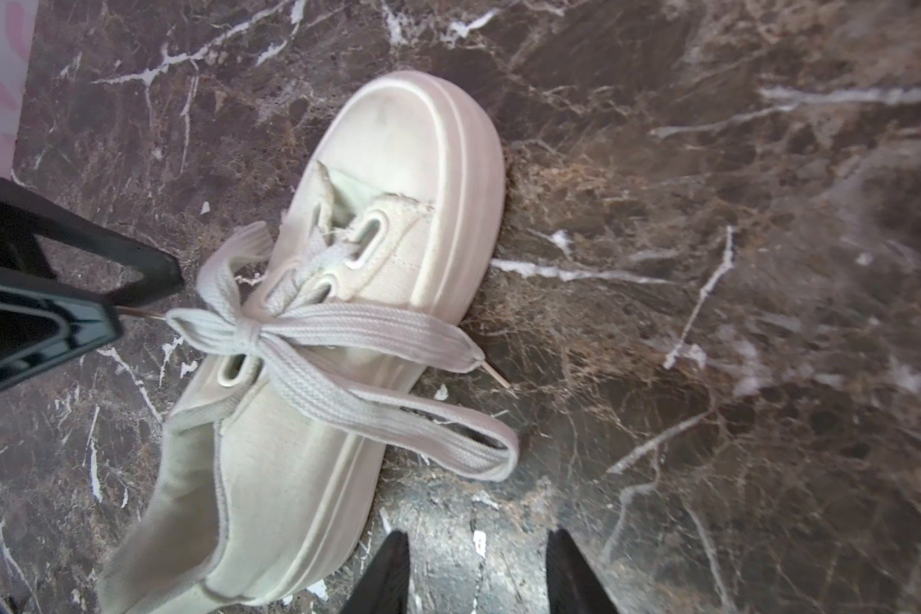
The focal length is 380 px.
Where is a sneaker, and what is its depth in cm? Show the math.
Position in the image: (296, 401)
Endpoints: (289, 594), (422, 73)
Size in the image = sqrt((422 - 289)**2 + (594 - 73)**2) = 538 px
True size ~ 21.6 cm
Depth = focal length * true size / size in the image = 380 * 21.6 / 538 = 15.3 cm
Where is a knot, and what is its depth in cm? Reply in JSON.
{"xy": [247, 328], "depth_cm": 14.7}
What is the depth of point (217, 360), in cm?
15.4
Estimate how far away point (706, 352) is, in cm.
14.6
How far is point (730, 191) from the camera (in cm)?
14.5
